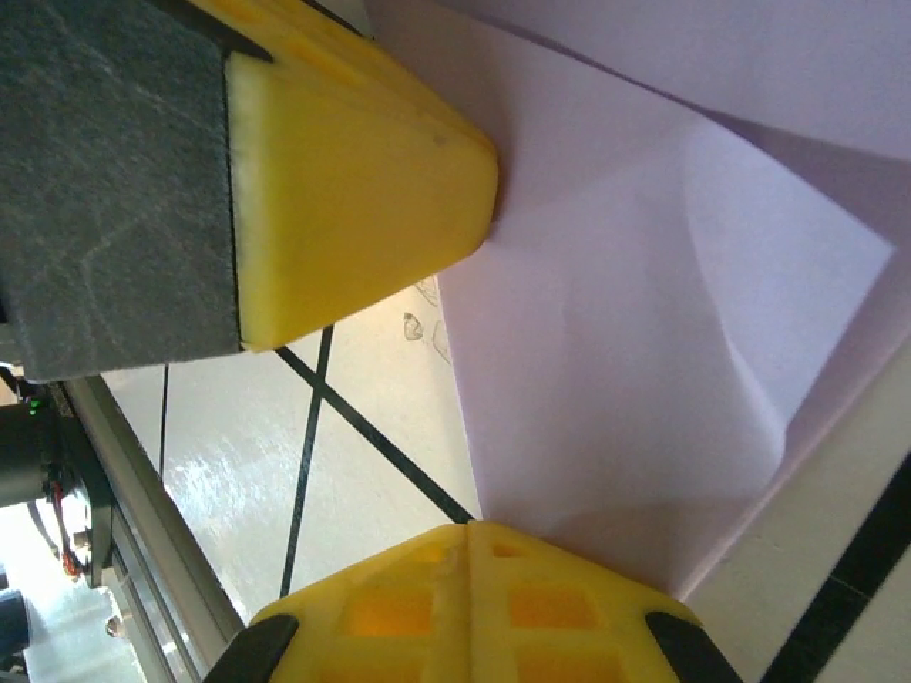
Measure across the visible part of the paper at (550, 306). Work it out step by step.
True size ≈ 6.3 cm
Edges: (475, 477), (646, 91)
Apparent size = √((646 − 475)² + (477 − 91)²) = 422 px
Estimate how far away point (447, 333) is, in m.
0.098
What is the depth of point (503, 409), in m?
0.090
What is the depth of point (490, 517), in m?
0.095
